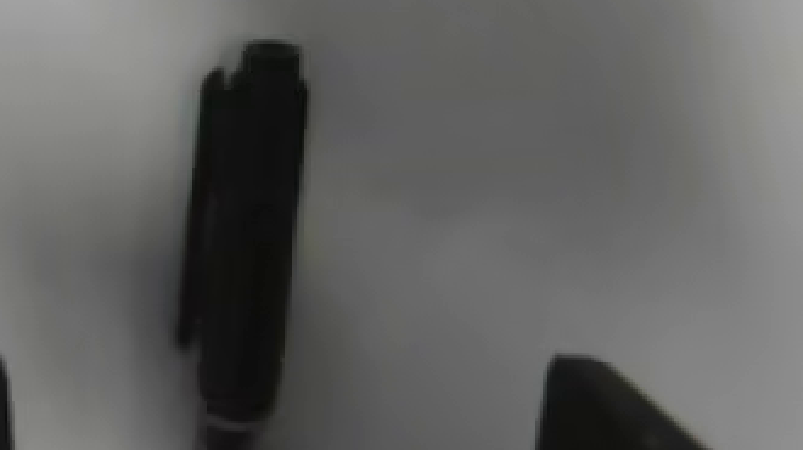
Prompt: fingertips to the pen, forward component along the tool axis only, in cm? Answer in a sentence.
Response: To be level with the pen, the gripper must still advance 3.5 cm.

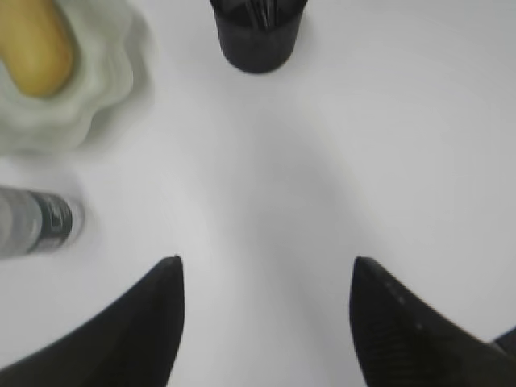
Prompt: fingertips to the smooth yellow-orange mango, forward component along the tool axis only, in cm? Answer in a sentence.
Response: To be level with the smooth yellow-orange mango, the gripper must still advance 26.8 cm.

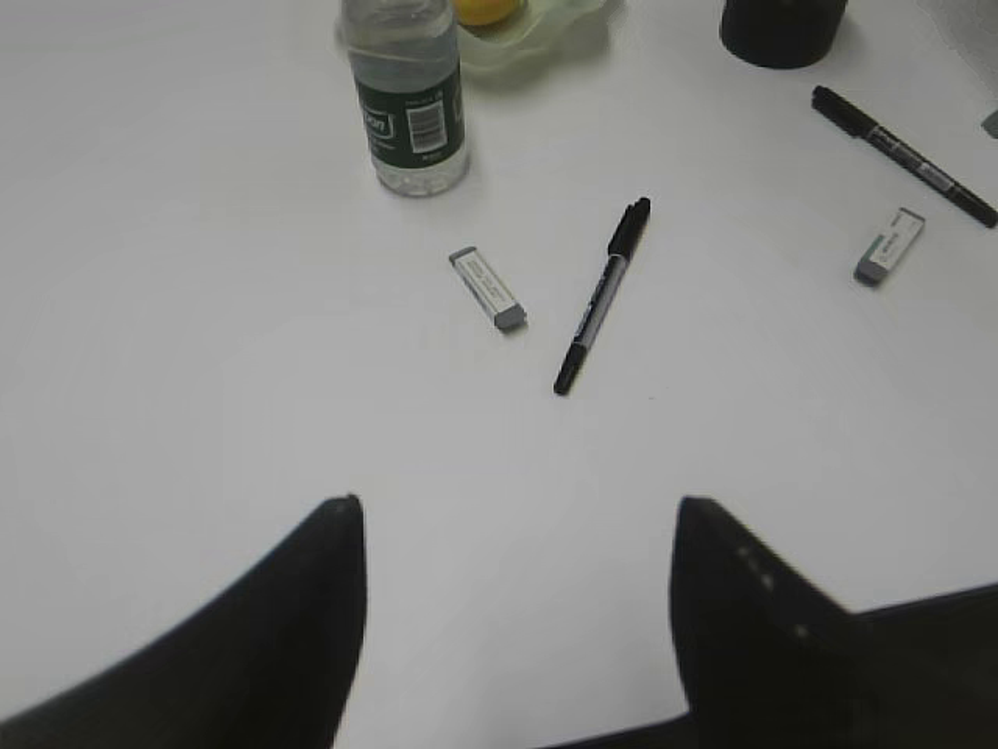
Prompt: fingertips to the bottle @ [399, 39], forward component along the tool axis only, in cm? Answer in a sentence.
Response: To be level with the bottle @ [399, 39], the gripper must still advance 31.2 cm.

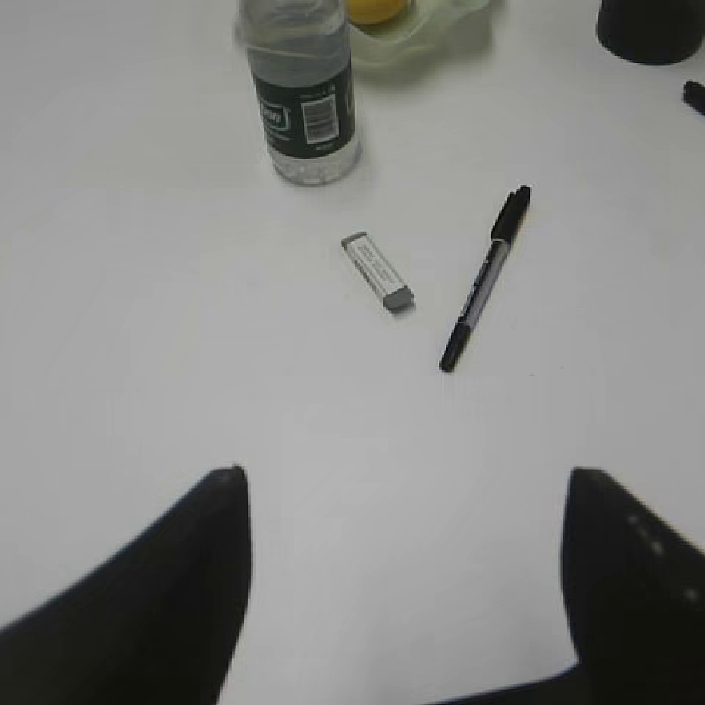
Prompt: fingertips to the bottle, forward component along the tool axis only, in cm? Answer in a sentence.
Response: To be level with the bottle, the gripper must still advance 31.1 cm.

